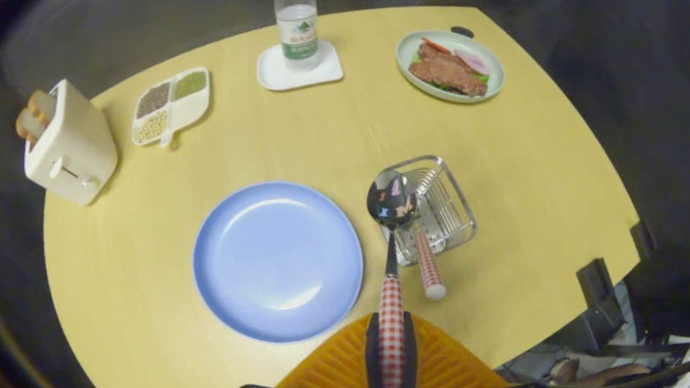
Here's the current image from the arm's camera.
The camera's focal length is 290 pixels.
Prompt: Camera distance of the yellow tabletop located at (532, 165)? No need to be exact. Reply in plain English.
Response: Maybe 41 cm.

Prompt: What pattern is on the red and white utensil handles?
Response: Checkered

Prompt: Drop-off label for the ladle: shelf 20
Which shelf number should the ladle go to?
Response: Shelf 20

Prompt: Depth reading at the blue plate located at (278, 260)? No need to be exact. Reply in plain English.
Response: Its depth is about 35 cm.

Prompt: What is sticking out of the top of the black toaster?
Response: The toaster is white, not black, and slices of bread are sticking out of it.

Prompt: what is distance of the spot at (543, 21) to the camera
No need to be exact. Reply in plain English.
Response: The depth is 66 cm.

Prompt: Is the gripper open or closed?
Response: The gripper is closed around the handle of a utensil.

